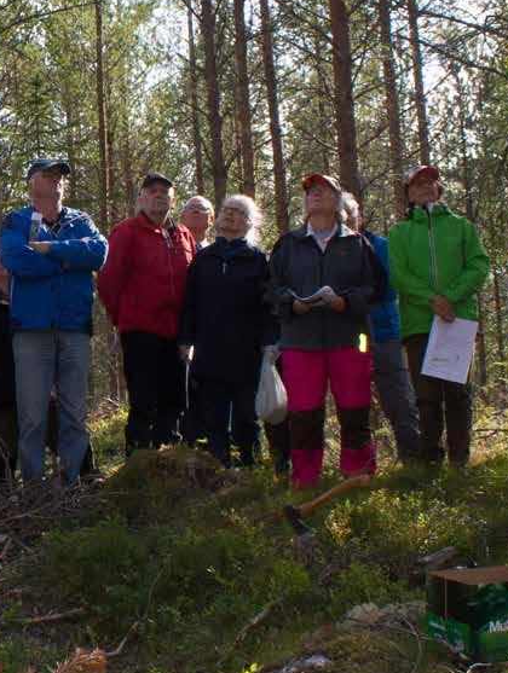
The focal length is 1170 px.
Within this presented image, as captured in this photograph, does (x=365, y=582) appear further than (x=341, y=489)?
No

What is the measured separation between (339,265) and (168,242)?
132 centimetres

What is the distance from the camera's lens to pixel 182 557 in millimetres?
5994

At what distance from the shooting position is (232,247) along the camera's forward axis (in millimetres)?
8167

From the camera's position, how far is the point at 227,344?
801cm

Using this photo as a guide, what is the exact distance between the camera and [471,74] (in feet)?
47.7

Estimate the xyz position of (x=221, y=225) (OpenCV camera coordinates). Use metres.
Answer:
(-0.23, -0.78, 8.21)

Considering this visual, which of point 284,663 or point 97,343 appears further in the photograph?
point 97,343

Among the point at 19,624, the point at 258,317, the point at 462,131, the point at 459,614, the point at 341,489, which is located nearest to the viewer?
the point at 459,614

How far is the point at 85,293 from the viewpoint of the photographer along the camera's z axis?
7.85 m

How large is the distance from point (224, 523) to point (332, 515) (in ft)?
1.99

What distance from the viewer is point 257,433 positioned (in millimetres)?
8541

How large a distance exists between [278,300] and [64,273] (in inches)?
56.5

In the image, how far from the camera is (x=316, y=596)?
570 centimetres

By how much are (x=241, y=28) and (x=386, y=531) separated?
32.6 ft

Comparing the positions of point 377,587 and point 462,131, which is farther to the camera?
point 462,131

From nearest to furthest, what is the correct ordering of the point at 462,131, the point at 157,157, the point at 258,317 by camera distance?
the point at 258,317
the point at 462,131
the point at 157,157

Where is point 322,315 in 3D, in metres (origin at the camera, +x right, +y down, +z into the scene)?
(0.45, -0.14, 7.67)

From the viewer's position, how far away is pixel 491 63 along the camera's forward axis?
8861 mm

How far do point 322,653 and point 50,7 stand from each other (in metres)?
16.5

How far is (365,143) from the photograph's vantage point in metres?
13.4

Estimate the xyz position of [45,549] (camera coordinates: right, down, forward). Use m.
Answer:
(-1.14, 1.16, 6.45)

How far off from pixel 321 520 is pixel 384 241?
7.95ft
